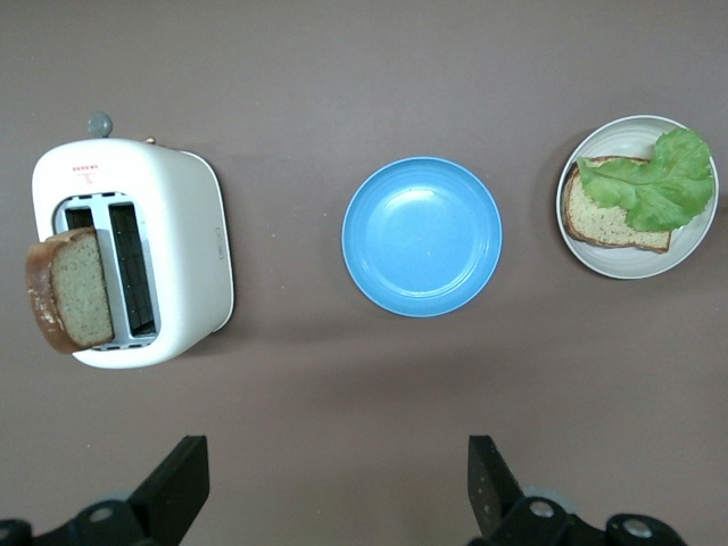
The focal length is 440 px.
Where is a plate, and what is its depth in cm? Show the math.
Position in the image: (421, 232)
Edge pixels: (342, 237), (501, 237)
Apparent size = 501 - 342 = 159 px
True size: about 19.8 cm
Depth = focal length * true size / apparent size = 440 * 19.8 / 159 = 54.8 cm
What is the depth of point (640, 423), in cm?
60.5
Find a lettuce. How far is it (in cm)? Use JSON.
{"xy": [663, 192], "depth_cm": 53.5}
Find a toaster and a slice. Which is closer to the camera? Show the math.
Toaster: pixel (150, 198), depth: about 40.9 cm
Slice: pixel (64, 272), depth: about 36.9 cm
Comparison: 36.9 < 40.9
Closer: slice
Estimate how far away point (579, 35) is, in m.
0.533
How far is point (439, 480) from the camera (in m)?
0.621
